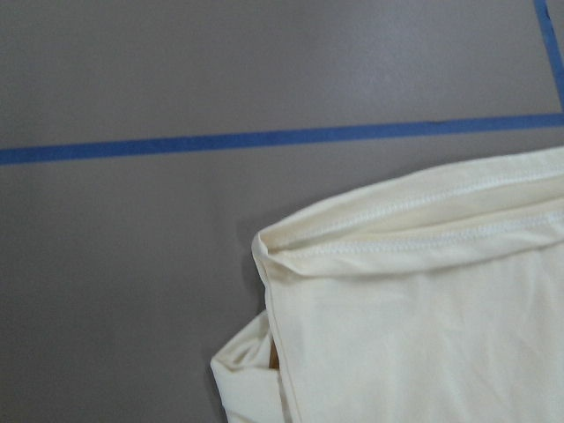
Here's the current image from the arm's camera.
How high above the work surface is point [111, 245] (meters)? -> 0.000 meters
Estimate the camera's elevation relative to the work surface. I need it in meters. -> 0.240 meters
